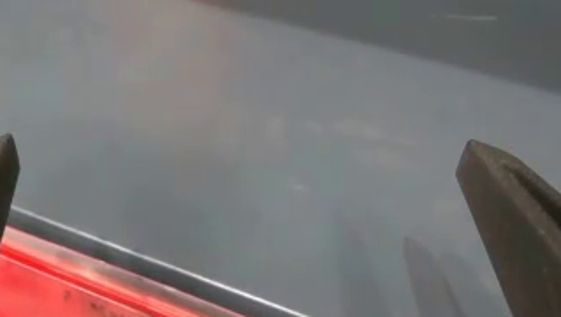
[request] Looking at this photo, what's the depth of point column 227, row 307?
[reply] 18.2 cm
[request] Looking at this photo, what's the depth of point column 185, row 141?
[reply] 22.9 cm
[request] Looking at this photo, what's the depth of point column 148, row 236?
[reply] 19.5 cm
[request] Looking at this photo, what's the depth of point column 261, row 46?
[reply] 27.8 cm
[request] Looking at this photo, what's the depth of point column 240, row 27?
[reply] 28.7 cm
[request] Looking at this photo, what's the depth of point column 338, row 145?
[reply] 23.9 cm
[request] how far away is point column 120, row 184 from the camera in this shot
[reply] 20.9 cm
